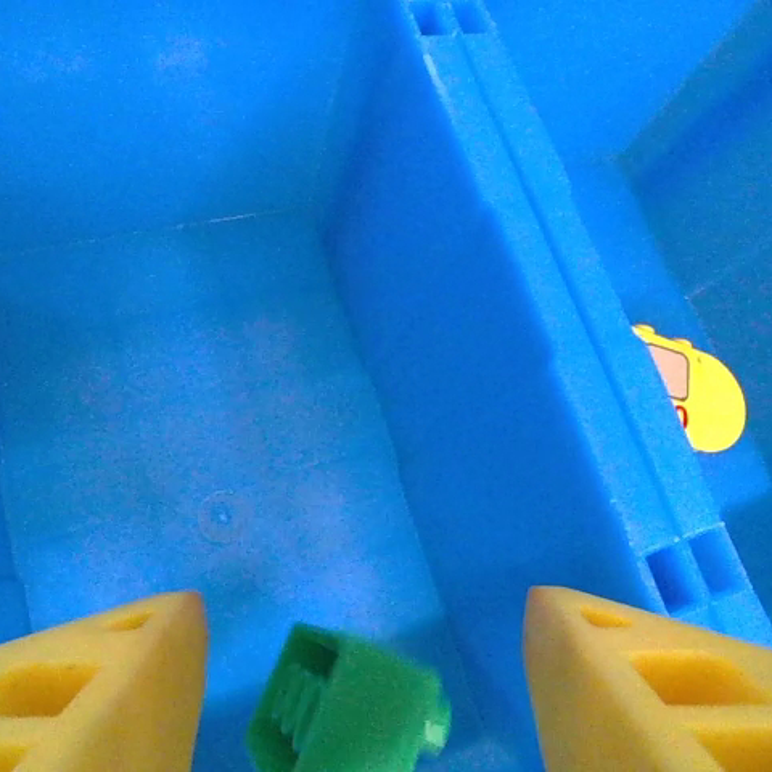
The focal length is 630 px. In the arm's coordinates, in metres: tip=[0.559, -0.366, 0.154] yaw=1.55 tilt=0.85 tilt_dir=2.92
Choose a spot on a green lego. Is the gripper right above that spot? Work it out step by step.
Green lego: at (348, 706)
Spot straight below the gripper: (302, 630)
Error right in the image ~ 0.002 m
Error up in the image ~ -0.013 m
Image right, in the arm's axes = (cos(yaw), sin(yaw)) = (cos(1.55), sin(1.55)) = (0.021, 1.000)
Image up, in the arm's axes = (-sin(yaw), cos(yaw)) = (-1.000, 0.021)
Move = error right * image right + error up * image up = 0.002 * (0.021, 1.000) + (-0.013) * (-1.000, 0.021) = (0.013, 0.002) m
Goal = tip + move = (0.559, -0.366) + (0.013, 0.002) = (0.572, -0.364) m
Distance to move = sqrt(0.013**2 + 0.002**2) = 0.013 m
Lined up (within 0.02 m)? 0.013 < 0.02, so yes
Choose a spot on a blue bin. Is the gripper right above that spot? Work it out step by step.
Blue bin: at (240, 301)
Spot straight below the gripper: (302, 630)
Error right in the image ~ -0.020 m
Error up in the image ~ 0.115 m
Image right, in the arm's axes = (cos(yaw), sin(yaw)) = (cos(1.55), sin(1.55)) = (0.021, 1.000)
Image up, in the arm's axes = (-sin(yaw), cos(yaw)) = (-1.000, 0.021)
Move = error right * image right + error up * image up = -0.020 * (0.021, 1.000) + 0.115 * (-1.000, 0.021) = (-0.115, -0.018) m
Goal = tip + move = (0.559, -0.366) + (-0.115, -0.018) = (0.444, -0.384) m
Distance to move = sqrt((-0.115)**2 + (-0.018)**2) = 0.116 m
Lined up (within 0.02 m)? 0.116 >= 0.02, so no
